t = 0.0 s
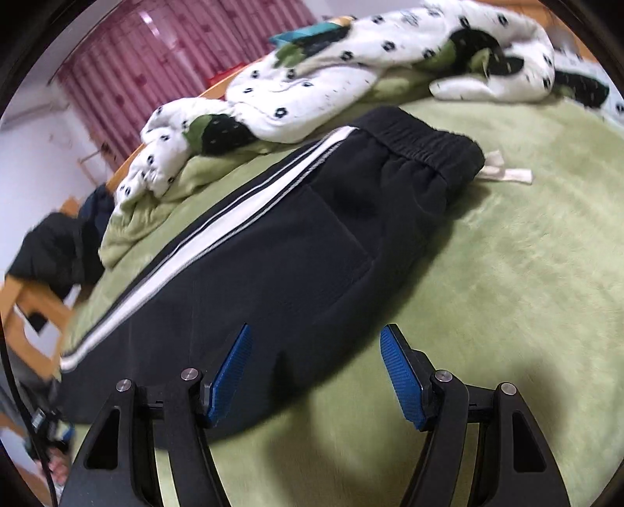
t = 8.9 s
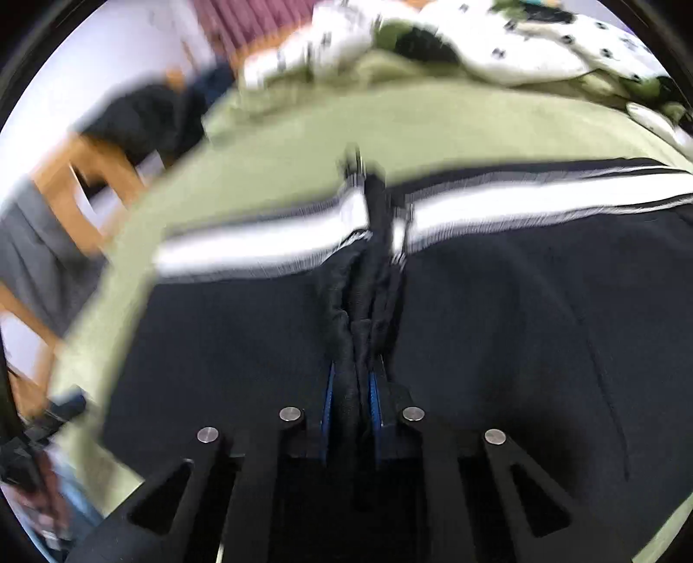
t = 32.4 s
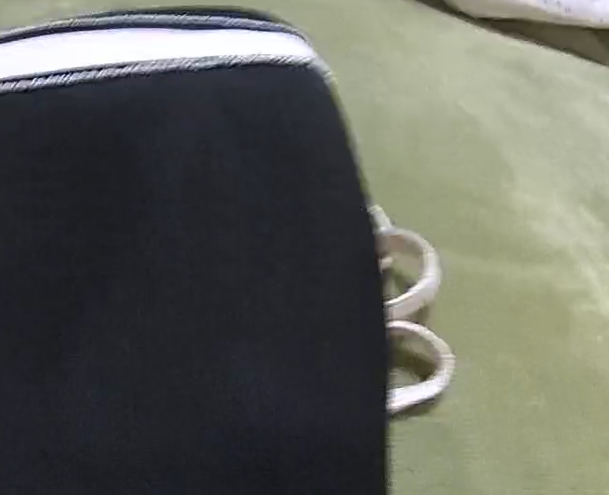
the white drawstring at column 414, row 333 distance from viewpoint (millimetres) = 179
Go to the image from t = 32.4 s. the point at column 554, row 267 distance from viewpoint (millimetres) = 239
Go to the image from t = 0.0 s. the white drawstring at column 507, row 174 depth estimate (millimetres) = 159
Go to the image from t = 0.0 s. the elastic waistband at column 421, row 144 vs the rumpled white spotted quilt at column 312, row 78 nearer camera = elastic waistband
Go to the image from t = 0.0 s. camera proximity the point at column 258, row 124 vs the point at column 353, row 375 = point at column 353, row 375
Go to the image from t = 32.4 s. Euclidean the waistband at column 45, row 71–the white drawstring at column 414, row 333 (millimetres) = 175
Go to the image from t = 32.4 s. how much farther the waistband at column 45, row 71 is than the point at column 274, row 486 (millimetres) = 97
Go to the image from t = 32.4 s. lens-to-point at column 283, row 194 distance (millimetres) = 164
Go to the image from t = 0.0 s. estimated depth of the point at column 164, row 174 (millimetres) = 499
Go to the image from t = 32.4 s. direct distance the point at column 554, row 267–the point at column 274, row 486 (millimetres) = 176
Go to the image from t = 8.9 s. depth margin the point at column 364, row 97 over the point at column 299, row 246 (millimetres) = 232
